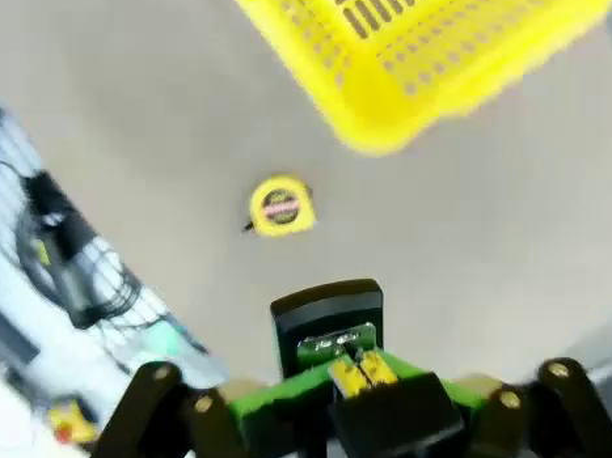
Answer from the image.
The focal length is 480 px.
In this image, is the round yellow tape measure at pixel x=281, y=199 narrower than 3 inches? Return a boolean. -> True
